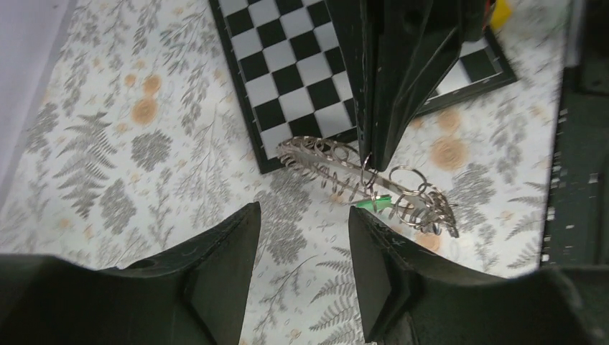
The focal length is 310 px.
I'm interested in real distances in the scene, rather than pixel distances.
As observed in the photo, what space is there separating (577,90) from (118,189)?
23.15 inches

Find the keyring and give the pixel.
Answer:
[373,188]

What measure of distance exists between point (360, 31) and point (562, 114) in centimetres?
35.0

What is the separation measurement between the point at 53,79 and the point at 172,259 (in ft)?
1.842

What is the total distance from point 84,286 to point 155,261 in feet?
0.146

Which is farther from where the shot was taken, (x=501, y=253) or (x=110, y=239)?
(x=110, y=239)

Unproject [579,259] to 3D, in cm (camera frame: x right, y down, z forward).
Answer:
(28.9, 8.8, 32.3)

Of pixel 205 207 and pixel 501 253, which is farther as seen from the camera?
pixel 205 207

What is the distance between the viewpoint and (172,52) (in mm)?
450

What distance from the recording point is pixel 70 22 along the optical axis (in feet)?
1.611

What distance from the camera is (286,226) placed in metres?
0.379

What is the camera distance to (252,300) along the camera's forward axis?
14.58 inches

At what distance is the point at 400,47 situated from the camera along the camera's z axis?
125 mm

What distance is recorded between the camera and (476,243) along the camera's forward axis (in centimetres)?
34.3

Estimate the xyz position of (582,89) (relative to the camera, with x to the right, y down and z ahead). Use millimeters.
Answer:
(316, -99, 349)

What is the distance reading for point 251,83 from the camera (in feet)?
1.305

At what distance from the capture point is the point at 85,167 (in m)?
0.440

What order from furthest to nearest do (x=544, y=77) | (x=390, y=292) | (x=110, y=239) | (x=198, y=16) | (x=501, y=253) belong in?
1. (x=198, y=16)
2. (x=110, y=239)
3. (x=544, y=77)
4. (x=501, y=253)
5. (x=390, y=292)
